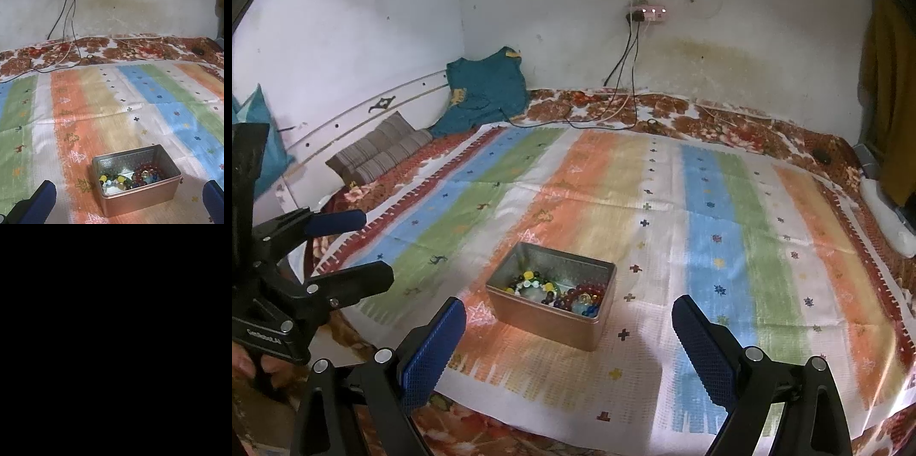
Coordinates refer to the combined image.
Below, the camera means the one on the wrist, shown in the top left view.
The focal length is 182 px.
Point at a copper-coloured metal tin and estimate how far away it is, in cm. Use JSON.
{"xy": [140, 197], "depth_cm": 29.1}
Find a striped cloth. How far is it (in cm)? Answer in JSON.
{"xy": [96, 120], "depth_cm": 52.0}
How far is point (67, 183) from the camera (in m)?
0.340
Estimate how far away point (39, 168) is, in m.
0.361
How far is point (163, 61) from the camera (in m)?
1.001
